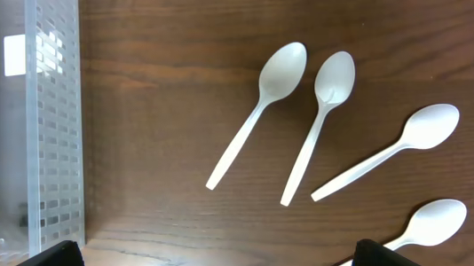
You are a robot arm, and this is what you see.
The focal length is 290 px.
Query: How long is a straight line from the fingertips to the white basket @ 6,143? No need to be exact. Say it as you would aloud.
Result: Thirty centimetres
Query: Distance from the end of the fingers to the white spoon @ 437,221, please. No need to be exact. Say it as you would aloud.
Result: Twenty-eight centimetres
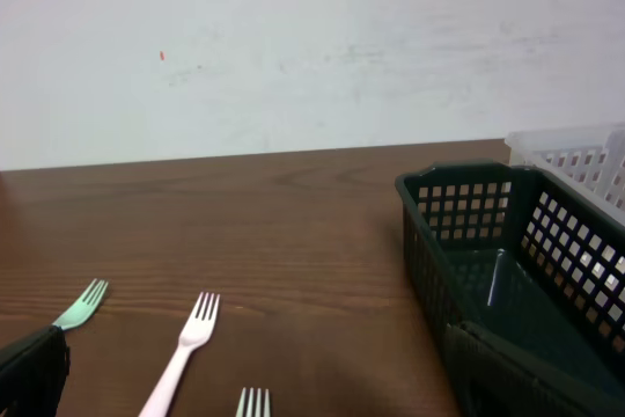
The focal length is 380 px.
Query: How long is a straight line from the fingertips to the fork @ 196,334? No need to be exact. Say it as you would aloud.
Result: Twenty-three centimetres
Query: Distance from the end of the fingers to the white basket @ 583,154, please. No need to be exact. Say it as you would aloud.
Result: Forty-three centimetres
